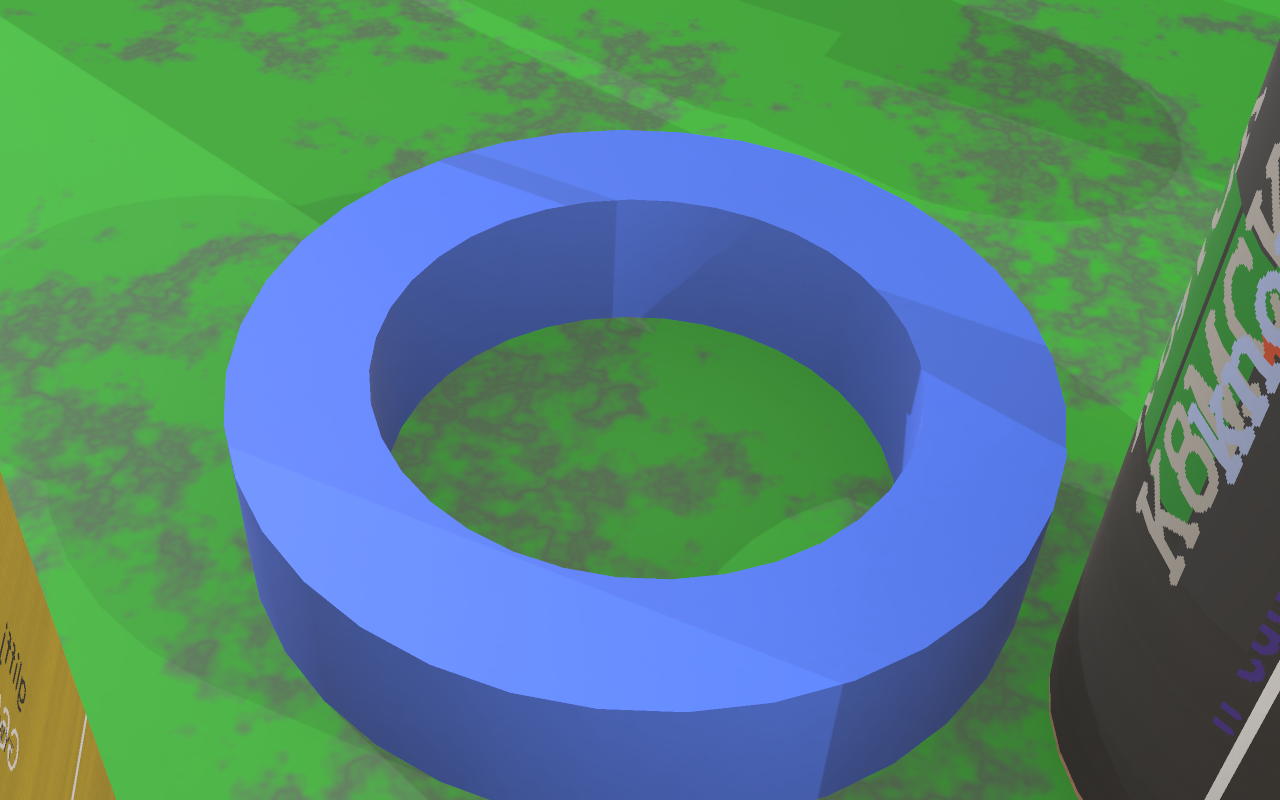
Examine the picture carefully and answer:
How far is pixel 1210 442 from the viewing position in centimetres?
15.1

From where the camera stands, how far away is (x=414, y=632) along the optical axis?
179mm

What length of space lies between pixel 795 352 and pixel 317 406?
0.082 meters

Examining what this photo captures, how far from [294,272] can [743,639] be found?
0.089 meters

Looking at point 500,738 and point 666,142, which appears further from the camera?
point 666,142

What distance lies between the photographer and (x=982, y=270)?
0.232m

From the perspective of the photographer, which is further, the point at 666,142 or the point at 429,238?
the point at 666,142

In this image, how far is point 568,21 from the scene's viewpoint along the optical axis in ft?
1.067

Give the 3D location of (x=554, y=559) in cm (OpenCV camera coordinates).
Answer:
(-1.2, 2.3, 21.9)

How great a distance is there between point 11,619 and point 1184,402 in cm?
11.1

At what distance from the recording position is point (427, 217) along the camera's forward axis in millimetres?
236

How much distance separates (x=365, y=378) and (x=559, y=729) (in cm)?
5.9

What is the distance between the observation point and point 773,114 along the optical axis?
30.3 centimetres

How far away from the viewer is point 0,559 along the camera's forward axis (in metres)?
0.119

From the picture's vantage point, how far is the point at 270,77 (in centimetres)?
30.5

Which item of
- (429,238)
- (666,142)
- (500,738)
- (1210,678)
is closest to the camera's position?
(1210,678)

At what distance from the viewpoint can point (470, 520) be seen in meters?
0.224

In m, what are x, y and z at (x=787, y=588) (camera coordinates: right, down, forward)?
(0.018, 0.023, 0.186)

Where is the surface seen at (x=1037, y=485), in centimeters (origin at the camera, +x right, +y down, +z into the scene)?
(5.1, 1.1, 20.0)

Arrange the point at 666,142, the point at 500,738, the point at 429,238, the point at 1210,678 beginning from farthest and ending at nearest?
the point at 666,142, the point at 429,238, the point at 500,738, the point at 1210,678

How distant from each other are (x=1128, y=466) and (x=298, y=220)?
156 mm

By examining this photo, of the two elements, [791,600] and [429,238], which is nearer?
[791,600]

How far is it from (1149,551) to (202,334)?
153mm
